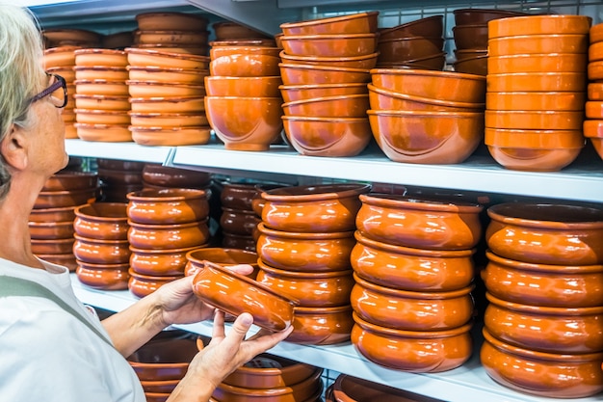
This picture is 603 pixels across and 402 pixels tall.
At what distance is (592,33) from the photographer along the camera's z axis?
3.09 feet

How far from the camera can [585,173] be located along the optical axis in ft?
3.34

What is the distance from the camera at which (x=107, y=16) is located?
2.11 meters

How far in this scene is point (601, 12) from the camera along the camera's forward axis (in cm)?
138

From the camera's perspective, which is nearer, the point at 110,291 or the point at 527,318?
the point at 527,318

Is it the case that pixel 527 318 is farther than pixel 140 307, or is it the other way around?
pixel 140 307

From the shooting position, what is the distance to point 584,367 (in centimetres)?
102

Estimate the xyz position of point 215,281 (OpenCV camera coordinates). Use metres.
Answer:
(-0.16, 0.14, 1.13)

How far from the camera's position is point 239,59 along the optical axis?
1322 millimetres

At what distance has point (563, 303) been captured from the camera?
101cm

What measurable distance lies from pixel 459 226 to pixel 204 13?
1194 millimetres

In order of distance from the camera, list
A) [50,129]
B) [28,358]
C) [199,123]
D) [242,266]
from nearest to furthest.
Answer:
[28,358]
[50,129]
[242,266]
[199,123]

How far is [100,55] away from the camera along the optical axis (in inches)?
64.6

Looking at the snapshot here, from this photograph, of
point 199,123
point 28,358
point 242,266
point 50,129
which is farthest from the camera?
point 199,123

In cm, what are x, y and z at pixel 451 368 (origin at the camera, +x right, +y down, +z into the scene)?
(27, 31, 114)

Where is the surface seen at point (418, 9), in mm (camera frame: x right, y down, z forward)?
(301, -494, 1613)

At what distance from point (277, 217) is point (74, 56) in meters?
0.91

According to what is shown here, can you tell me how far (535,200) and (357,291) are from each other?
1.62 feet

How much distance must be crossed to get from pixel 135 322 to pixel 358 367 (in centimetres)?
52

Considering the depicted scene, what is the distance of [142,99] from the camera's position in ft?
5.10

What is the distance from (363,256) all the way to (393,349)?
0.17 metres

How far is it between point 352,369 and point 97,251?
0.82 metres

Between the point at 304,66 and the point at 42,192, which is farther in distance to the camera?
the point at 42,192
